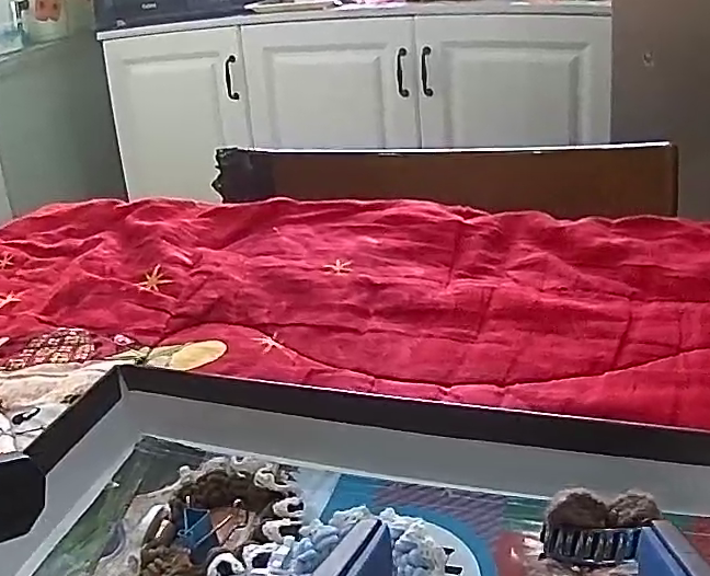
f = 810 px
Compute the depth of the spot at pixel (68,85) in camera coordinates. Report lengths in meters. 2.20
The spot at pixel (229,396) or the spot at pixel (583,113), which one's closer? spot at pixel (229,396)
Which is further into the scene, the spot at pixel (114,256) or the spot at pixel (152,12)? spot at pixel (152,12)
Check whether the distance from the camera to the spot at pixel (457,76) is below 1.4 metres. no
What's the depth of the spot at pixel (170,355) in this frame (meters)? 0.47
